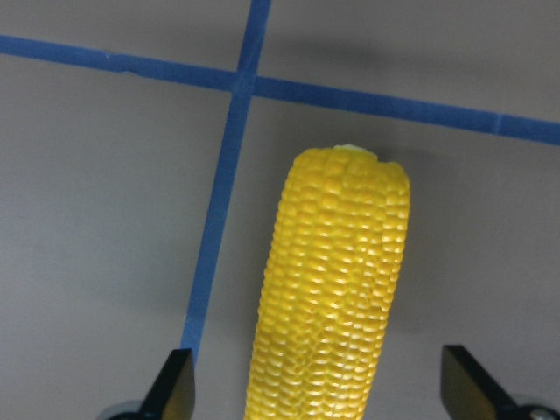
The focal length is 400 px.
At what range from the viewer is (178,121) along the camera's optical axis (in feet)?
0.65

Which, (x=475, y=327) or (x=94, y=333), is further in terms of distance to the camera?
(x=94, y=333)

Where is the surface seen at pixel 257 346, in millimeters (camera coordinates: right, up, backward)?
(-10, -53, -158)

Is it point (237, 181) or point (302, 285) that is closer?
point (302, 285)

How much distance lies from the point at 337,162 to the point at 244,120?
0.06 m

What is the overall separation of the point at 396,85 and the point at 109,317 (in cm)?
17.9

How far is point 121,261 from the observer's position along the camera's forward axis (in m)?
0.20

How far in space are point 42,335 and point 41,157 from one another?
9.3 centimetres

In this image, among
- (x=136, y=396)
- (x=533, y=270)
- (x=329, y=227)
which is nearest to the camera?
(x=329, y=227)

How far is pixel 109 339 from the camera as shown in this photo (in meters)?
0.20

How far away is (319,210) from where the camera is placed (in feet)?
0.48

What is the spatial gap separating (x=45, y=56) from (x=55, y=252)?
4.03 inches

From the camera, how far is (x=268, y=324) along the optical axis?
15.3 centimetres

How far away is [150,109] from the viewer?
202 millimetres

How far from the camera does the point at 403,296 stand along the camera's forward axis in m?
0.18

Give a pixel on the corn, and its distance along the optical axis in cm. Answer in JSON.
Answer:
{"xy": [337, 280], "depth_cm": 14.4}

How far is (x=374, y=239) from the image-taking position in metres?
0.14

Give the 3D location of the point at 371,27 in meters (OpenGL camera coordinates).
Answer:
(0.040, 0.084, -0.187)
